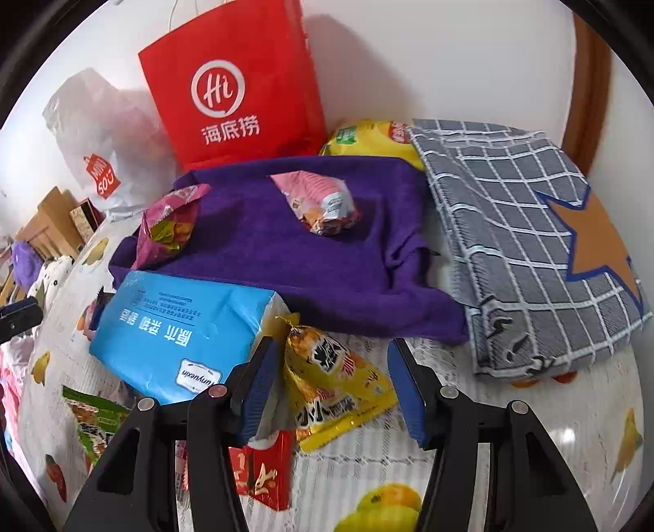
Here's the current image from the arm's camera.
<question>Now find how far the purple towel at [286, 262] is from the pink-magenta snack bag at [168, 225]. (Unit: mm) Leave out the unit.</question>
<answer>135</answer>
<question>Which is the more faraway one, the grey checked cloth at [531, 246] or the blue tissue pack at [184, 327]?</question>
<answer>grey checked cloth</answer>
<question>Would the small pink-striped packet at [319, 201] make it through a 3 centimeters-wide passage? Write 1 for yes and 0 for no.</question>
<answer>0</answer>
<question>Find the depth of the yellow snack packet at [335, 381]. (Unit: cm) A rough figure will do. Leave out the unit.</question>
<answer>12</answer>
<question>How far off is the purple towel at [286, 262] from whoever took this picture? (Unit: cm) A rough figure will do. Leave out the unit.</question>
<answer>23</answer>
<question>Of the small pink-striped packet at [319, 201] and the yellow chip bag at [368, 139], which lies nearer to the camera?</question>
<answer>small pink-striped packet</answer>
